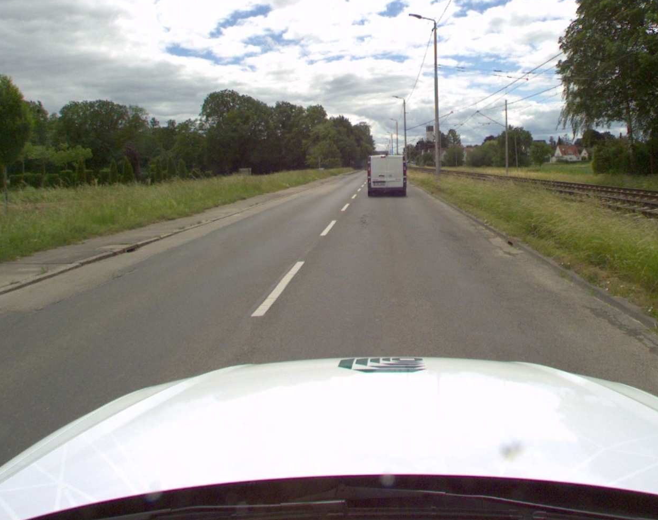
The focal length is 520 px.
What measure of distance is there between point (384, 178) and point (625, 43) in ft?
59.3

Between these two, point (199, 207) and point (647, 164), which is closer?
point (199, 207)

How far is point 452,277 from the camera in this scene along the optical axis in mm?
7011

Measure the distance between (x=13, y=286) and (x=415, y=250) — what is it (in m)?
6.00

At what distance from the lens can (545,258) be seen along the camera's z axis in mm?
7722

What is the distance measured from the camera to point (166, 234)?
42.0ft

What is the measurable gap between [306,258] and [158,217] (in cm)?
870

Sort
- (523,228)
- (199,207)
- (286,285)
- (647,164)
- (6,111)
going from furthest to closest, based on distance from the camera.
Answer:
1. (647,164)
2. (6,111)
3. (199,207)
4. (523,228)
5. (286,285)

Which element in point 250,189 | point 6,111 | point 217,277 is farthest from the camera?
point 250,189

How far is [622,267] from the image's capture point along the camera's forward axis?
6051 mm

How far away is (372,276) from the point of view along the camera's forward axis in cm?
719

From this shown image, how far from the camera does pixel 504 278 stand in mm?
6737

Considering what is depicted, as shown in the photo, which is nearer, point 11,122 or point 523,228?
point 523,228

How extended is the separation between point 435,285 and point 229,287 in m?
2.59

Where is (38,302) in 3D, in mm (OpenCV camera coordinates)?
(-3515, 456, 6836)

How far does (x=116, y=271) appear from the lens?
8.68m

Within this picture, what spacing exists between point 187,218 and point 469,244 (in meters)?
10.0

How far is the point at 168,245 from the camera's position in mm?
11154

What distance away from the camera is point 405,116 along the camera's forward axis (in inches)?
2217

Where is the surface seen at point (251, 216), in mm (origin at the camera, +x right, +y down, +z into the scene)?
(-2443, -1441, 16960)

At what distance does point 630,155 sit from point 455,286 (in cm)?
4193

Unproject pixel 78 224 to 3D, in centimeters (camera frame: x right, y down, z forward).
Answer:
(-550, -85, 1199)
